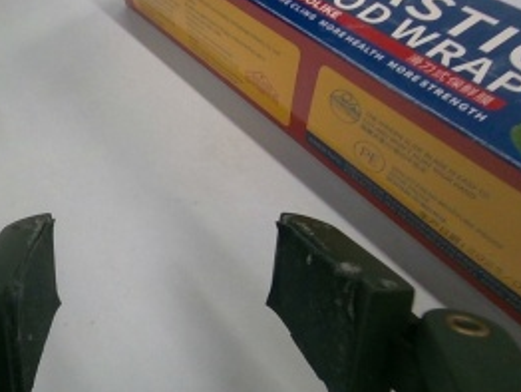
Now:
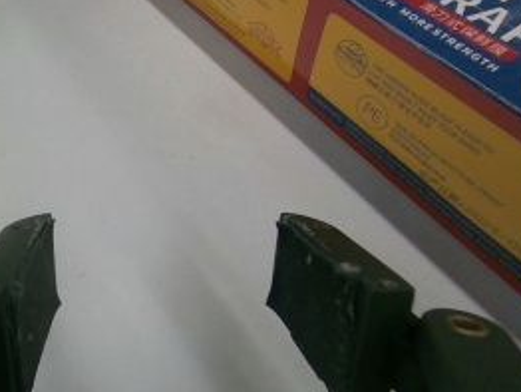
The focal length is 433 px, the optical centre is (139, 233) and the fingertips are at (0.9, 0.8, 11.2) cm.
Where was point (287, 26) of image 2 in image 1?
[282, 76]
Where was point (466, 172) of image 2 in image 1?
[464, 214]
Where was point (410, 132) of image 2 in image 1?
[406, 176]
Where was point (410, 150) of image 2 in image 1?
[408, 192]
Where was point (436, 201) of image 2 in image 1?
[438, 241]
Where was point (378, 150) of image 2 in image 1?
[378, 191]
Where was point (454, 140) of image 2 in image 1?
[450, 184]
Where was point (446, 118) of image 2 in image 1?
[440, 163]
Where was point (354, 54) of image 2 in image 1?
[347, 103]
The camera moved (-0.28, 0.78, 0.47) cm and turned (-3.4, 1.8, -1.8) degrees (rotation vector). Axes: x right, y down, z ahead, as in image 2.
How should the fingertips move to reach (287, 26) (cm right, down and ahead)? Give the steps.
In image 1: (282, 76)
Lens distortion: small
Corrected for the turn = (282, 76) rotated by (3.4, -1.8, 1.8) degrees = (276, 52)
Shift in y = 52 − 26 = 26 px
Pixels from centre = 52 − 233 = -181 px
Depth = (focal length × move down − pixels from centre × move ahead) ÷ shift = (433 × 0.78 − (-181) × 0.47) ÷ 26 = (337.74 − (-85.07)) ÷ 26 = 422.81 ÷ 26 = 16.3 cm
Right of the camera = (x − centre x) × depth ÷ focal length = (287 − 139) × 16.3 ÷ 433 = 5.6 cm
Down from the camera = (y − centre y) × depth ÷ focal length = (26 − 233) × 16.3 ÷ 433 = -7.8 cm
Offset = (right, down, depth) − fingertips = (5.6, -7.8, 16.3) − (0.9, 0.8, 11.2) = (4.7, -8.6, 5.1) cm
If I closed now, would that point be between the fingertips? no
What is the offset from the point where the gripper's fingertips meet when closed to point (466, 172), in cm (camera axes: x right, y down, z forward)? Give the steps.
In image 1: (464, 214)
Lens distortion: small
Corrected for the turn = (464, 214) rotated by (3.4, -1.8, 1.8) degrees = (445, 199)
Shift in y = 199 − 172 = 27 px
Pixels from centre = 199 − 233 = -34 px
Depth = (focal length × move down − pixels from centre × move ahead) ÷ shift = (433 × 0.78 − (-34) × 0.47) ÷ 27 = (337.74 − (-15.98)) ÷ 27 = 353.72 ÷ 27 = 13.1 cm
Right of the camera = (x − centre x) × depth ÷ focal length = (466 − 139) × 13.1 ÷ 433 = 9.9 cm
Down from the camera = (y − centre y) × depth ÷ focal length = (172 − 233) × 13.1 ÷ 433 = -1.8 cm
Offset = (right, down, depth) − fingertips = (9.9, -1.8, 13.1) − (0.9, 0.8, 11.2) = (9.0, -2.6, 1.9) cm
If I closed now, would that point be between the fingertips? no
